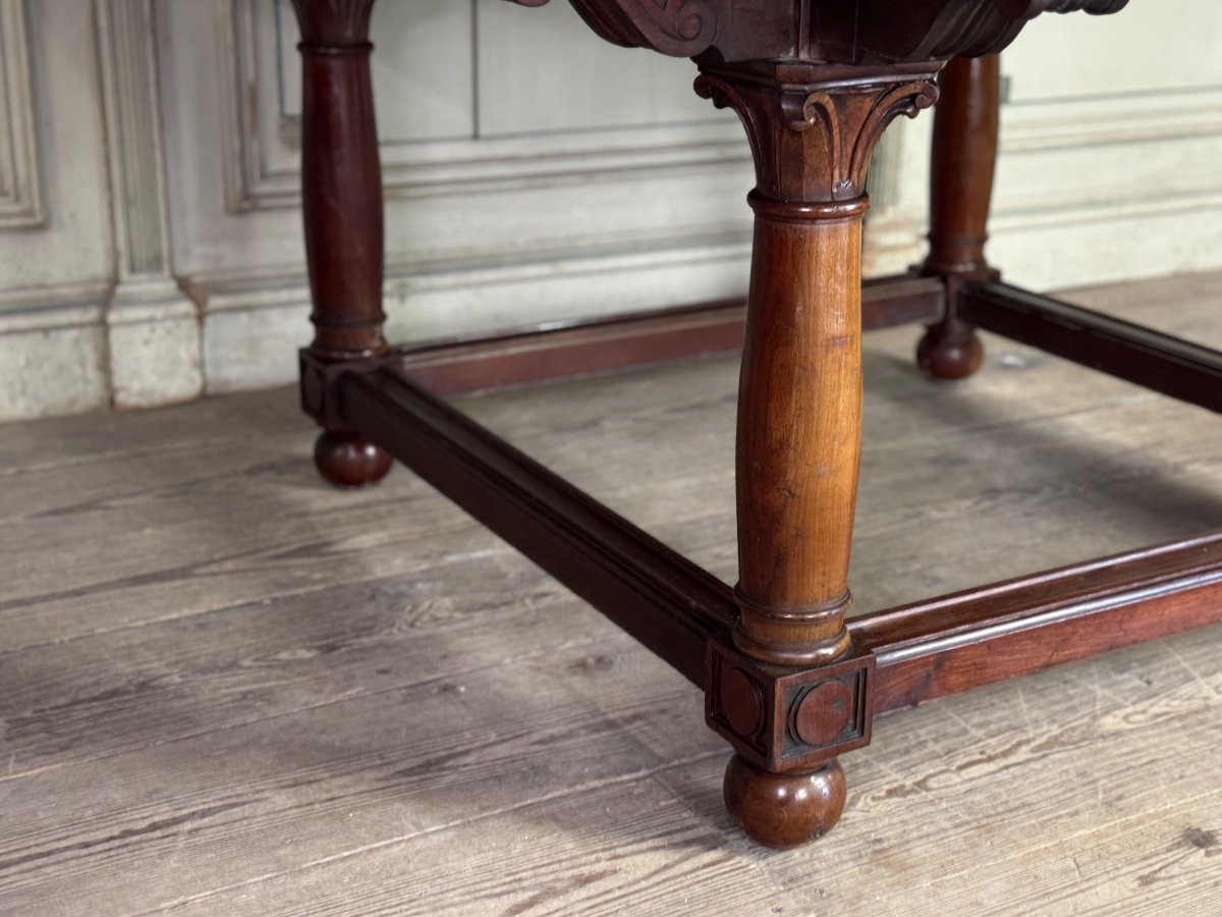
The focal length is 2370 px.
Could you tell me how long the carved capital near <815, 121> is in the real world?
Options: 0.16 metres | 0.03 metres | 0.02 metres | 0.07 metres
0.16 metres
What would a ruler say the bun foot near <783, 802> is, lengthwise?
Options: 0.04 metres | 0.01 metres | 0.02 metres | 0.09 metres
0.09 metres
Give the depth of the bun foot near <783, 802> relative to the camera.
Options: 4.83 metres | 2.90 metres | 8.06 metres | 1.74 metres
1.74 metres
